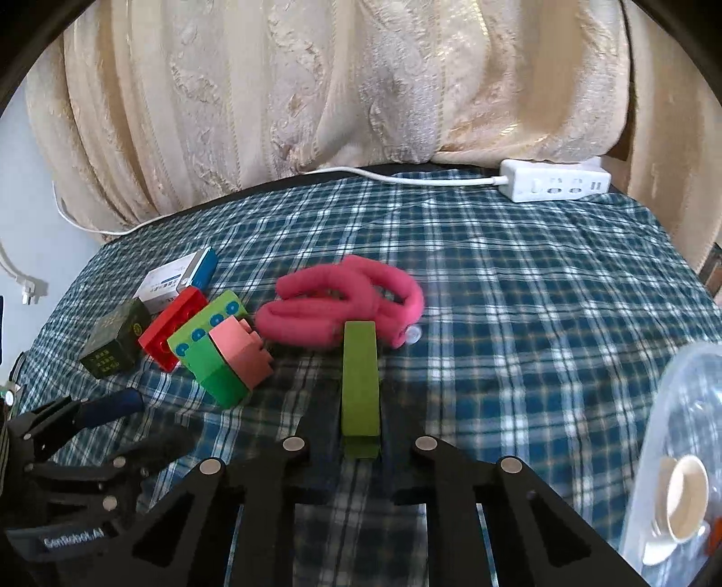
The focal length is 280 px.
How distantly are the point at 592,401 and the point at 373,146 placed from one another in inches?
14.83

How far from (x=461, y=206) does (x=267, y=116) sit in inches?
11.98

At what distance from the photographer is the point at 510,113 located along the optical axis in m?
0.256

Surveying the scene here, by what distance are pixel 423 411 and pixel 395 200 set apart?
0.780ft

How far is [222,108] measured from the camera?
0.972 ft

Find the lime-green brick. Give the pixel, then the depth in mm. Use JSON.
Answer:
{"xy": [360, 389], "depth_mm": 110}

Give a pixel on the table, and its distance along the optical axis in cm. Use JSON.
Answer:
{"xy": [519, 294], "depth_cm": 17.2}

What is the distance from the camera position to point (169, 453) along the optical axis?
0.339 feet

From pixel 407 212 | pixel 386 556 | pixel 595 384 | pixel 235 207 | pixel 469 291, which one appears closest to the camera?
pixel 386 556

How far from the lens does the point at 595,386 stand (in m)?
0.115

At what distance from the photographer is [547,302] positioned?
163mm

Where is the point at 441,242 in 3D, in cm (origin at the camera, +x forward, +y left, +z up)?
(22.4, -6.6, 6.4)

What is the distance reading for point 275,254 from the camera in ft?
0.830

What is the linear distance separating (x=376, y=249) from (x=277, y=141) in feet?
0.896

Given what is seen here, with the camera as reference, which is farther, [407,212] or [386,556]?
[407,212]

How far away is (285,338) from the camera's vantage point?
14.8cm

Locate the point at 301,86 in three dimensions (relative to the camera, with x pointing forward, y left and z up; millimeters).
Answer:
(273, 84, 313)

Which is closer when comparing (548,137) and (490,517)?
(490,517)

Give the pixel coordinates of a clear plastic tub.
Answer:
[677, 452]

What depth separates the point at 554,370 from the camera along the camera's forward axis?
129 millimetres
